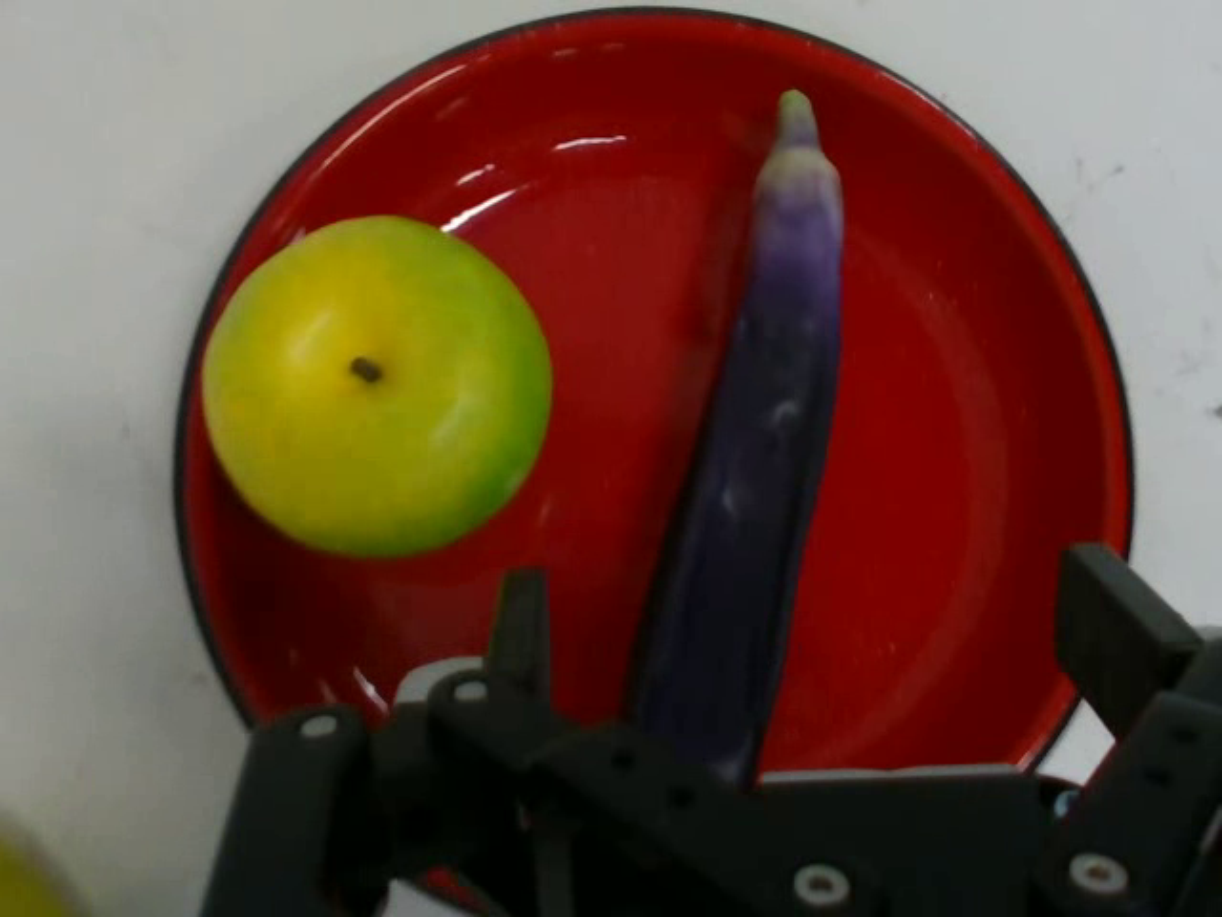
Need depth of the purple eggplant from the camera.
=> That's 10.8 inches.
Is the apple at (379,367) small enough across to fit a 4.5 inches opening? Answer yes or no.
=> yes
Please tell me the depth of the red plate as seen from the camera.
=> Somewhere near 13.5 inches.
